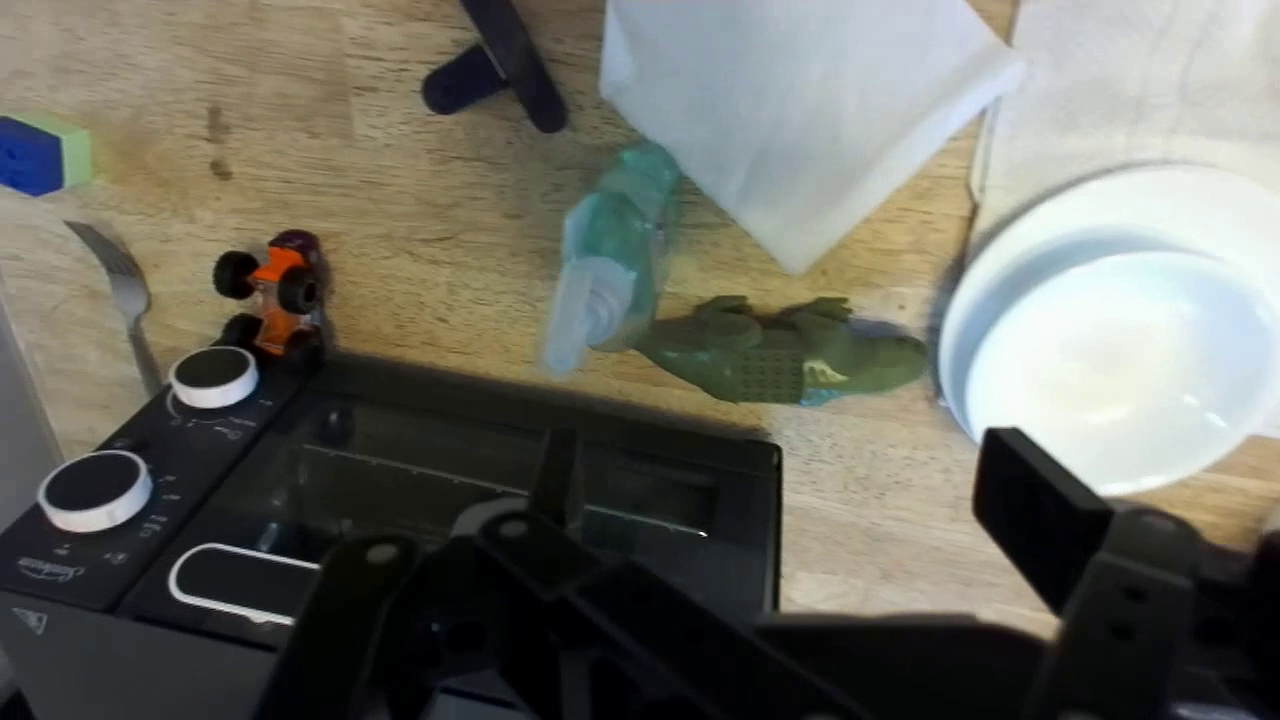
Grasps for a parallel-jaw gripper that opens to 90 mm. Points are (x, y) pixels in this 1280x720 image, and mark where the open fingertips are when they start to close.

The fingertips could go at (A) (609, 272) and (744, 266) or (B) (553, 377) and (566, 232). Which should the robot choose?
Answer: B

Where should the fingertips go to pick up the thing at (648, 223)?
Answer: [[506, 307], [661, 309]]

